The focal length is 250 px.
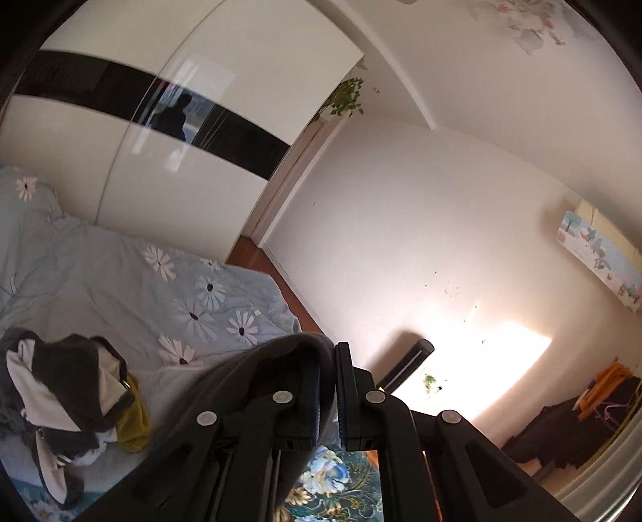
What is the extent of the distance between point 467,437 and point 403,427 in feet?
0.068

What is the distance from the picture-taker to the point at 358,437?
0.062 meters

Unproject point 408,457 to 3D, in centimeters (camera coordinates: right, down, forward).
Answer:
(2.1, 4.4, 4.7)

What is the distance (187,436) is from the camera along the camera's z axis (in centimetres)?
5.2

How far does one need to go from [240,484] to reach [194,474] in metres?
0.012

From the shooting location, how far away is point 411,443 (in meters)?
0.052

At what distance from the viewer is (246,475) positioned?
4.2 centimetres

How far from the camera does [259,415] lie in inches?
2.54

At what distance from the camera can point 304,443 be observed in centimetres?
6.2

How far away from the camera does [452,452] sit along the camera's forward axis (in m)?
0.048

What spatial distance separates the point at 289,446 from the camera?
6.2cm

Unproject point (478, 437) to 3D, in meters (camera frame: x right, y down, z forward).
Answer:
(0.046, 0.047, 0.051)

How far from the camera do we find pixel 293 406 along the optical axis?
0.071m

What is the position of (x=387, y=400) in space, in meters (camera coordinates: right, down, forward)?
(0.021, 0.040, 0.072)
